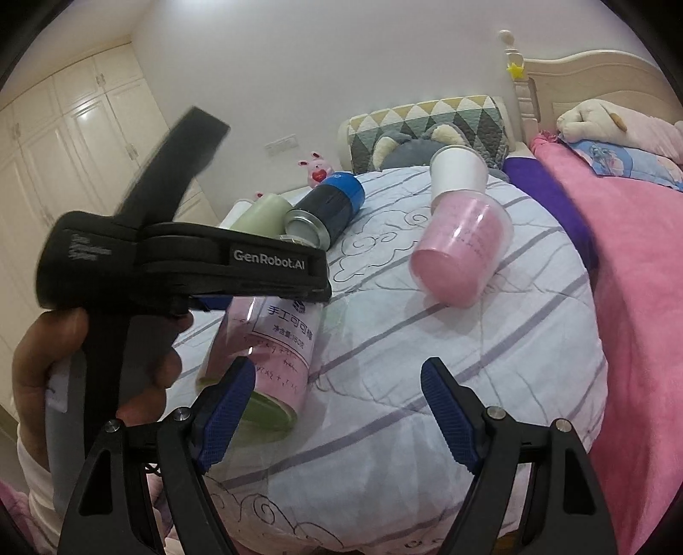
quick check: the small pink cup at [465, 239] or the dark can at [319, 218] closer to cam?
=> small pink cup
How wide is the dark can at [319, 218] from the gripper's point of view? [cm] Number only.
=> 6.1
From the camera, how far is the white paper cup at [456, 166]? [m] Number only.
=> 0.221
